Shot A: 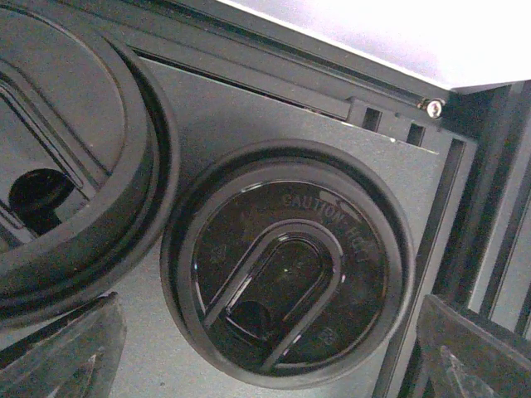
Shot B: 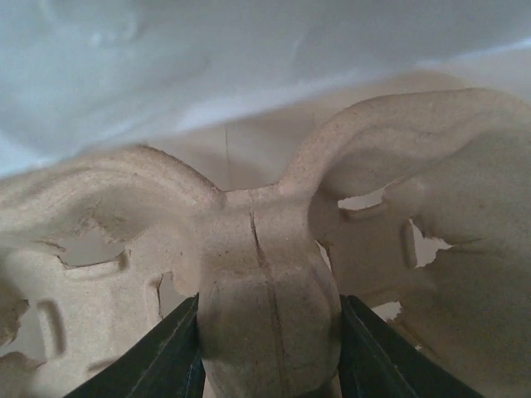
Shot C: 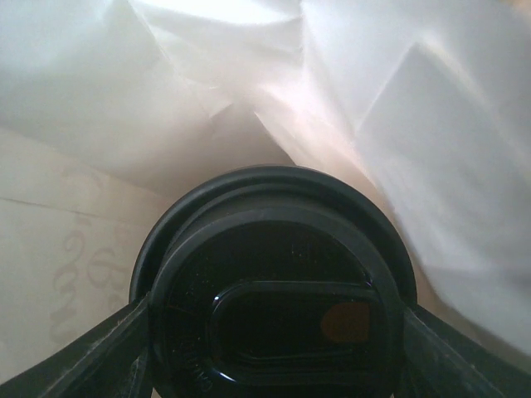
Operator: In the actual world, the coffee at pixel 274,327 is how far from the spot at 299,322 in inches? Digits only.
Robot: 0.3
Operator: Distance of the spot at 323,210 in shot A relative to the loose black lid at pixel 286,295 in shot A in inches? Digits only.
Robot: 1.2
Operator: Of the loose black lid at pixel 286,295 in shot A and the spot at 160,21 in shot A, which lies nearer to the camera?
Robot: loose black lid at pixel 286,295 in shot A
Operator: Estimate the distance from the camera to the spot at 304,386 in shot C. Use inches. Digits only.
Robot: 3.3
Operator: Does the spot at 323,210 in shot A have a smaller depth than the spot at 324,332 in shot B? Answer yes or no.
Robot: no
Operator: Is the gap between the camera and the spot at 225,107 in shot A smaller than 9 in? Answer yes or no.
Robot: yes
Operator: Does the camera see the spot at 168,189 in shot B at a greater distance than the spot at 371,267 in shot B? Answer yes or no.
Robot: no
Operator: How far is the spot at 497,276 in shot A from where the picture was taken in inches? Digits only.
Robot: 7.3
